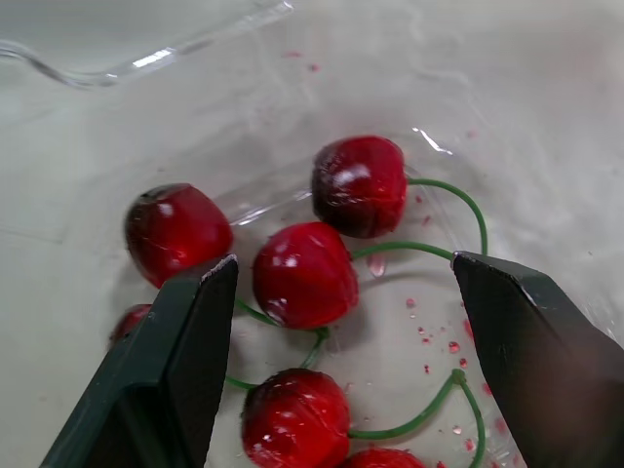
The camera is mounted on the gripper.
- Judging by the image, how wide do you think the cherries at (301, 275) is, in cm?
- 2.9 cm
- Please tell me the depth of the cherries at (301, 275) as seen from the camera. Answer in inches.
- 4.0 in
